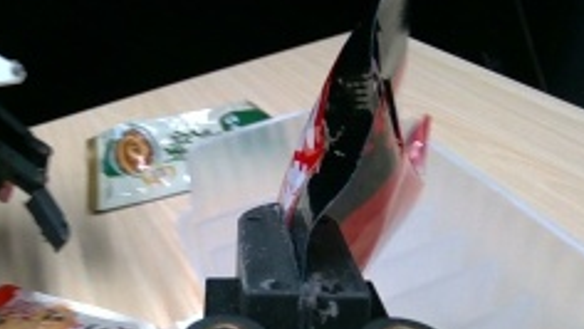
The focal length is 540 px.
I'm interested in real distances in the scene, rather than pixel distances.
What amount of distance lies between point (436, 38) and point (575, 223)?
119.3cm

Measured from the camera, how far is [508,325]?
0.256m

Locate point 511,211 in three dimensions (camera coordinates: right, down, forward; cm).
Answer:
(10.2, 2.3, 26.5)

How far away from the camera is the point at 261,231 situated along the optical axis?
97 mm

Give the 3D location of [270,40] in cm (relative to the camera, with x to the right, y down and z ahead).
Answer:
(-5.3, -28.5, 127.6)

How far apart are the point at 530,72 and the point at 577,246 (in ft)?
4.780

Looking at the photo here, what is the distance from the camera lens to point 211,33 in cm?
120.5

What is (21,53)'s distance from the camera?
1046 mm

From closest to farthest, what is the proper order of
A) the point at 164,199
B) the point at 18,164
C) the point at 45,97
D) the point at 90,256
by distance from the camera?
the point at 18,164 → the point at 90,256 → the point at 164,199 → the point at 45,97

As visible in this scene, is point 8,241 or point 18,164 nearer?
point 18,164

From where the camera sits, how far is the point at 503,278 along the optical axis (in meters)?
0.273

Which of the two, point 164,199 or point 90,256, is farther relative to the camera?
point 164,199

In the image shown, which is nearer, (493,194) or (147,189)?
(493,194)

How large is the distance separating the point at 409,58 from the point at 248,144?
353mm

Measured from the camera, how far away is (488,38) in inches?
61.61

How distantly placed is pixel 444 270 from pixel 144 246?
21.3 cm

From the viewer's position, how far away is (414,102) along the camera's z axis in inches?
21.62

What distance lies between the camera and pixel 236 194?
35.2 cm

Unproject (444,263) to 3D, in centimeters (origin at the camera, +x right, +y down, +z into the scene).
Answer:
(8.0, 5.3, 29.2)

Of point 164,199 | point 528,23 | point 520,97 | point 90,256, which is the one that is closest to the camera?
point 90,256

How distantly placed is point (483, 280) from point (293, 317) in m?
0.226

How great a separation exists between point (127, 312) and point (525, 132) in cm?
36.5

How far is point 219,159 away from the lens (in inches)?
13.33
